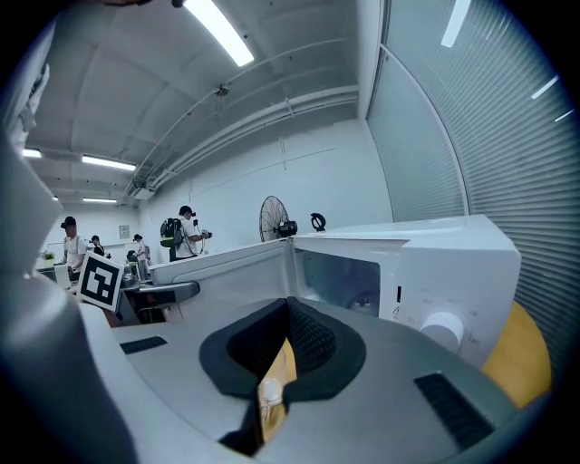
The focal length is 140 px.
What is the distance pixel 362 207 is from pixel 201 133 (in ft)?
11.09

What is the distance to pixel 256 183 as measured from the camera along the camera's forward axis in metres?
2.29

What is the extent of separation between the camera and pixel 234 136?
1.94m

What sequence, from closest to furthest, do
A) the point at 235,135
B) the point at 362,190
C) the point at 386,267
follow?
the point at 386,267 < the point at 362,190 < the point at 235,135

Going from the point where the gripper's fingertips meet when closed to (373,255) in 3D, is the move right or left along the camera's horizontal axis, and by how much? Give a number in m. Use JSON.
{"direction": "right", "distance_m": 0.117}

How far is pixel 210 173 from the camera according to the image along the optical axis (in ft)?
8.68

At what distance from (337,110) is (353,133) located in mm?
575

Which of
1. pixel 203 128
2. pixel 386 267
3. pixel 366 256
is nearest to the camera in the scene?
pixel 386 267

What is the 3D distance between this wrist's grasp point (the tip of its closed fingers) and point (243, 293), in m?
0.23

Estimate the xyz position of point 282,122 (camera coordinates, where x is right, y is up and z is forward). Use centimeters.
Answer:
(-9.5, 189.2, 212.4)

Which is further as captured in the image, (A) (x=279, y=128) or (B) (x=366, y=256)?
(A) (x=279, y=128)

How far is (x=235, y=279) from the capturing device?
0.28 metres

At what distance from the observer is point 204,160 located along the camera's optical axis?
8.929 feet

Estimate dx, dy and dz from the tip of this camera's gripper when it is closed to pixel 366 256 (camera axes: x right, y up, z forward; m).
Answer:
(0.113, 0.015, 0.060)

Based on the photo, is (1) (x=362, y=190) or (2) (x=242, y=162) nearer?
(1) (x=362, y=190)

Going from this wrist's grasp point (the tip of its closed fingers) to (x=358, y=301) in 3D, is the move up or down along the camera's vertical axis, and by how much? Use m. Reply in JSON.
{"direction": "down", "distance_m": 0.157}

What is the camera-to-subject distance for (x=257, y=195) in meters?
2.27

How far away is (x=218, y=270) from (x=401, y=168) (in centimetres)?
158.6

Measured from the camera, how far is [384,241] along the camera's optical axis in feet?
0.46

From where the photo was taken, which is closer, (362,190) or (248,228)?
(362,190)

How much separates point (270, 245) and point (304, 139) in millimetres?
2236

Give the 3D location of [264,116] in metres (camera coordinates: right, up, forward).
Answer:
(-0.347, 1.653, 1.698)

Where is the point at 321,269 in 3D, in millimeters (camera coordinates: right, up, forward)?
(122, -152, 475)

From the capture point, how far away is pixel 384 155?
1283 mm

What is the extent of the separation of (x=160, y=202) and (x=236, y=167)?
10.403ft

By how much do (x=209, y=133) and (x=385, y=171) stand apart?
10.335 feet

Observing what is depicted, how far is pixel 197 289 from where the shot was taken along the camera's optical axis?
201mm
